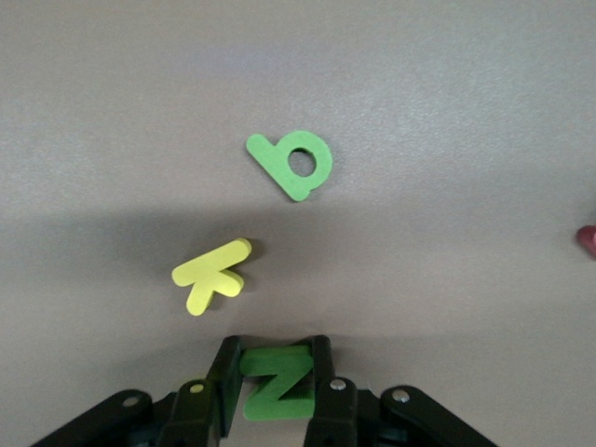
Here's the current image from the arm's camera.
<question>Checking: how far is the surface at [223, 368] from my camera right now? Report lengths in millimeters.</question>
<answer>131 mm.</answer>
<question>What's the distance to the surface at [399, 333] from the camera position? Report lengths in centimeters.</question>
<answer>15.4 cm.</answer>
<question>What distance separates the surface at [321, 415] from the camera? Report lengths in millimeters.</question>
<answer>96 mm.</answer>
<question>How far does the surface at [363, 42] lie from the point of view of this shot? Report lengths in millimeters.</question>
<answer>141 mm.</answer>
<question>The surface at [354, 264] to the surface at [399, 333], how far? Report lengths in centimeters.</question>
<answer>3.6 cm.</answer>
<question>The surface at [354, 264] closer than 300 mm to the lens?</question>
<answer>Yes.</answer>
